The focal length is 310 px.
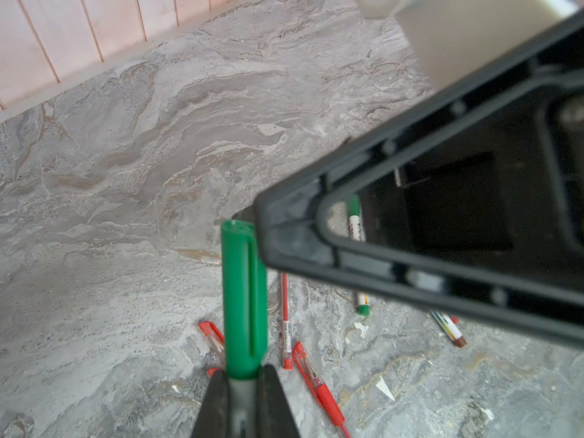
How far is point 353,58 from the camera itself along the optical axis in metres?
0.50

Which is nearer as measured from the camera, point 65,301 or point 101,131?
point 65,301

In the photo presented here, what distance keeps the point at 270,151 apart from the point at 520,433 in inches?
13.42

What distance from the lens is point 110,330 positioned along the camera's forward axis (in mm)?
261

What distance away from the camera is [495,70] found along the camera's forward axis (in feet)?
0.23

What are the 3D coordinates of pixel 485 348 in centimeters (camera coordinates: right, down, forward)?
(18.0, 11.5, 34.1)

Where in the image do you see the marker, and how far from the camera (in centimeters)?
[241, 405], 8.1 centimeters

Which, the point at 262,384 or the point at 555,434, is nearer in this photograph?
the point at 262,384

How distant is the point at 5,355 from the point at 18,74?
310mm

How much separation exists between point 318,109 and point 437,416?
0.34 metres

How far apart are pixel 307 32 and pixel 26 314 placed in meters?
0.51

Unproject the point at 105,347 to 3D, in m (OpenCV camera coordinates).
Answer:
(-0.162, 0.104, 0.255)

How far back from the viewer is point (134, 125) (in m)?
0.36

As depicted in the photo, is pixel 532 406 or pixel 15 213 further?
pixel 532 406

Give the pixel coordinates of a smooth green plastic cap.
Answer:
[242,294]

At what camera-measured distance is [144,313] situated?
0.899 ft

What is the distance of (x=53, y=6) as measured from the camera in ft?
1.06

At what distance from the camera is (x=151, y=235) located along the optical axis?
0.30 metres

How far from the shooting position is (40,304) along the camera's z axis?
254 millimetres
